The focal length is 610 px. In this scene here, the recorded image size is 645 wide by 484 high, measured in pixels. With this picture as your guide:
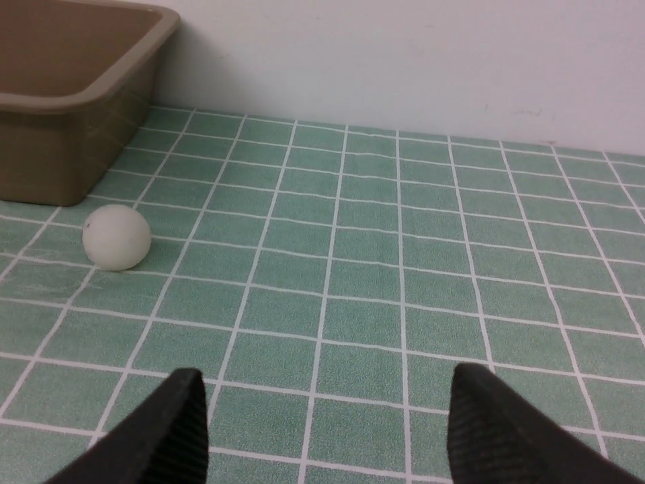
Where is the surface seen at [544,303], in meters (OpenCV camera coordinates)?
(0.139, 0.039, 0.385)

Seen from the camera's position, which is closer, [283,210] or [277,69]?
[283,210]

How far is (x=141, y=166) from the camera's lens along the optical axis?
0.478 metres

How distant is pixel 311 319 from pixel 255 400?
0.067 m

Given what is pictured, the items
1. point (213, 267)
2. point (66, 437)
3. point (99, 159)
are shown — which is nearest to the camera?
point (66, 437)

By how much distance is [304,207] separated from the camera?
0.453 meters

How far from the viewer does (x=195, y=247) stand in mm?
398

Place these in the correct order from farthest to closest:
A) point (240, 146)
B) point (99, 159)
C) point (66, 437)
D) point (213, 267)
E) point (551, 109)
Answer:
1. point (551, 109)
2. point (240, 146)
3. point (99, 159)
4. point (213, 267)
5. point (66, 437)

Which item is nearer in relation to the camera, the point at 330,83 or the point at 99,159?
the point at 99,159

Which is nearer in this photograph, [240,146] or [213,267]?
[213,267]

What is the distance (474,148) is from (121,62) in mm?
314

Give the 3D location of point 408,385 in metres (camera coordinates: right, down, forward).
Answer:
(0.045, 0.075, 0.316)

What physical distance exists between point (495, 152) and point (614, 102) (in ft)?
0.370

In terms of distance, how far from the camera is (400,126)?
0.579 metres

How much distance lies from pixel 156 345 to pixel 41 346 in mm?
58

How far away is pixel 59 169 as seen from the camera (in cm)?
39.6

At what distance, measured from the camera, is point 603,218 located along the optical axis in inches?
18.82

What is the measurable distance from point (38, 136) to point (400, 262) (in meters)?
0.243

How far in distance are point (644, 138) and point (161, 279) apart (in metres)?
0.461

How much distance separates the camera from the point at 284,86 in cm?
56.3

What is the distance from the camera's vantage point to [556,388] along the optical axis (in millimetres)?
325

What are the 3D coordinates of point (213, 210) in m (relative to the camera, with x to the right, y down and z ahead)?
(-0.079, -0.023, 0.437)

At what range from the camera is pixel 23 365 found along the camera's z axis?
0.303 metres
